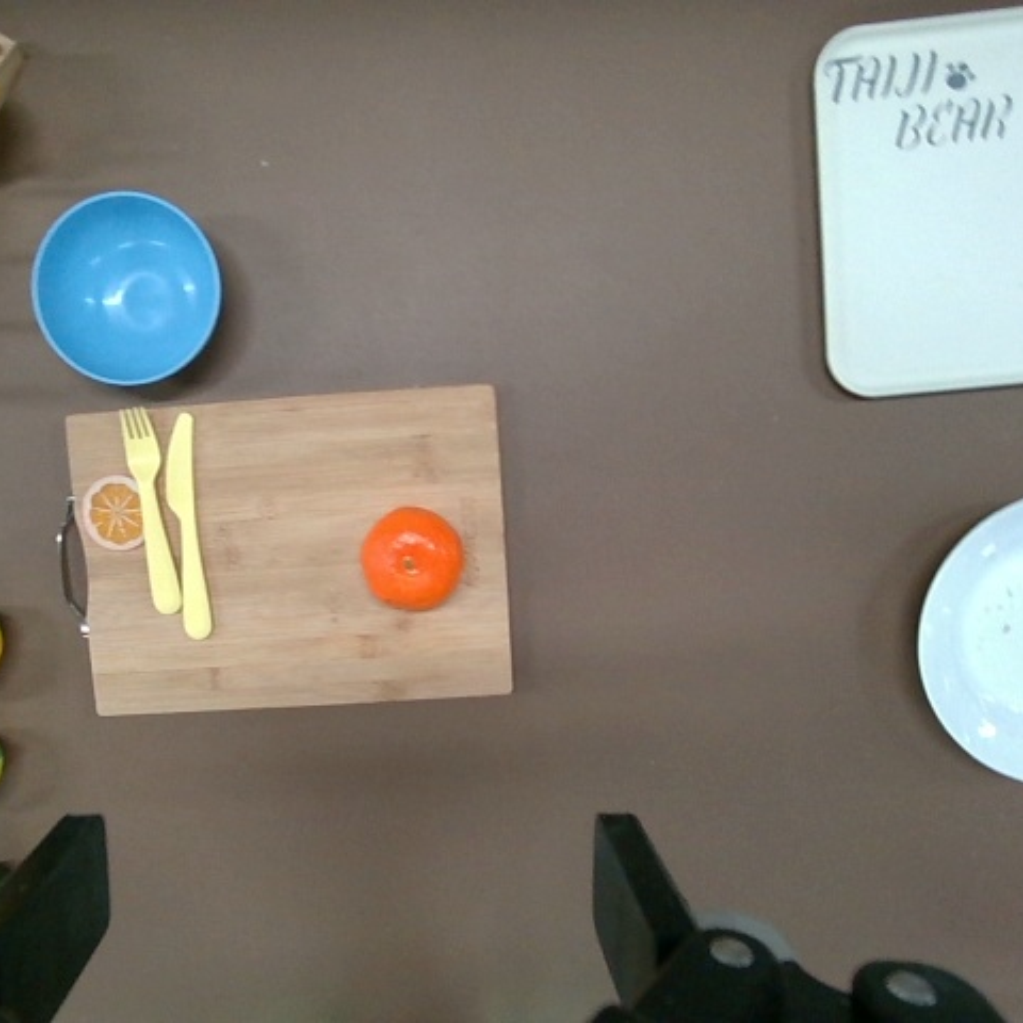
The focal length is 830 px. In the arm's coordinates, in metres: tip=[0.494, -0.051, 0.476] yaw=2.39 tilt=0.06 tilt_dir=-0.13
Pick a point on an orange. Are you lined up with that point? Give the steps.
Orange: at (410, 553)
Spot straight below the gripper: (421, 535)
Offset right in the picture ≈ -0.008 m
Offset up in the picture ≈ -0.012 m
Picture right, in the arm's axes = (cos(yaw), sin(yaw)) = (cos(2.39), sin(2.39)) = (-0.731, 0.683)
Picture up, in the arm's axes = (-sin(yaw), cos(yaw)) = (-0.683, -0.731)
Move = offset right * picture right + offset up * picture up = -0.008 * (-0.731, 0.683) + (-0.012) * (-0.683, -0.731) = (0.014, 0.003) m
Goal = tip + move = (0.494, -0.051) + (0.014, 0.003) = (0.508, -0.048) m
Distance to move = sqrt(0.014^2 + 0.003^2) = 0.014 m
Lined up (within 0.02 m)? 0.014 < 0.02, so yes
